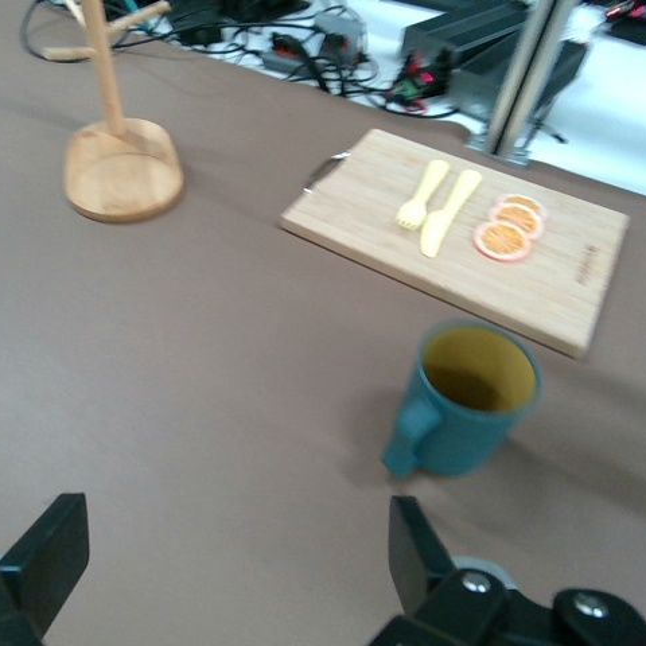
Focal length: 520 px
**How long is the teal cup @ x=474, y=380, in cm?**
It comes to about 12.0 cm.

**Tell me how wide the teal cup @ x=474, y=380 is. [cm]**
My estimate is 7.0 cm.

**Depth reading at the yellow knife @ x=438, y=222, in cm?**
The camera is 57.5 cm from the yellow knife @ x=438, y=222.

